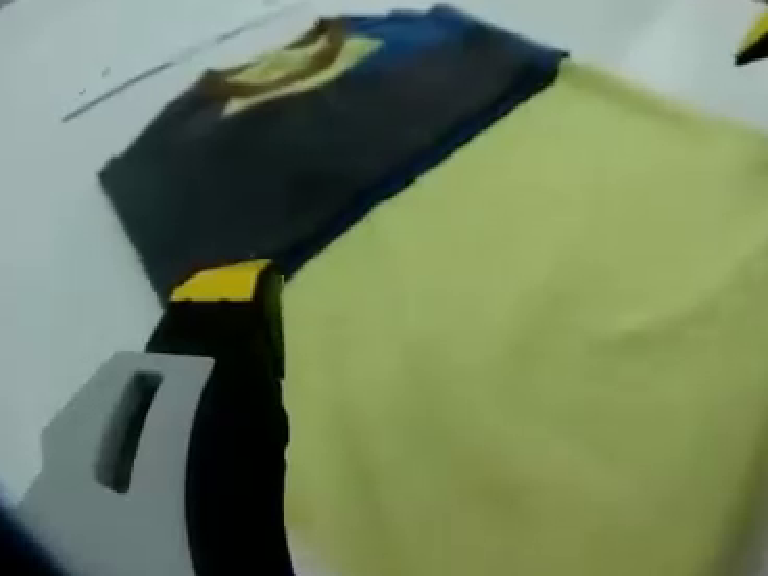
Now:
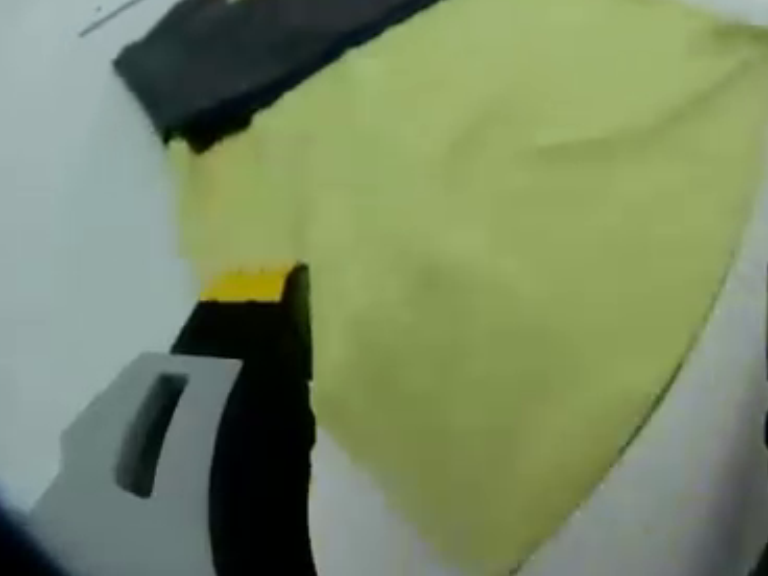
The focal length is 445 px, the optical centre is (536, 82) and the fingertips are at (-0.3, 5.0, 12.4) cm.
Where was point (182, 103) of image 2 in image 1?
[181, 254]
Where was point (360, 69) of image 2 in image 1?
[392, 231]
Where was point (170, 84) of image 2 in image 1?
[165, 224]
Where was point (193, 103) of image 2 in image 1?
[194, 256]
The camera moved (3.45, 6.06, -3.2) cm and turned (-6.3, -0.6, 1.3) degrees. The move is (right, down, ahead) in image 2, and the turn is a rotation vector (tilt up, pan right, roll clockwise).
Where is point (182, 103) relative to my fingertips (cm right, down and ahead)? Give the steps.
Match in image 1: (181, 254)
Lens distortion: too large to triangulate
Estimated depth: about 19.0 cm
Right of the camera: about -19.8 cm
Down from the camera: about 1.2 cm
Offset = (right, down, depth) - fingertips = (-19.8, 1.2, 19.0) - (-0.3, 5.0, 12.4) = (-19.5, -3.8, 6.6) cm
Is that point where the fingertips would close? no
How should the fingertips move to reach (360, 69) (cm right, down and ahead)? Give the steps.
Match in image 1: (392, 231)
Lens distortion: too large to triangulate
Estimated depth: about 24.1 cm
Right of the camera: about -10.1 cm
Down from the camera: about -0.7 cm
Offset = (right, down, depth) - fingertips = (-10.1, -0.7, 24.1) - (-0.3, 5.0, 12.4) = (-9.8, -5.7, 11.7) cm
Is that point where the fingertips would close? no
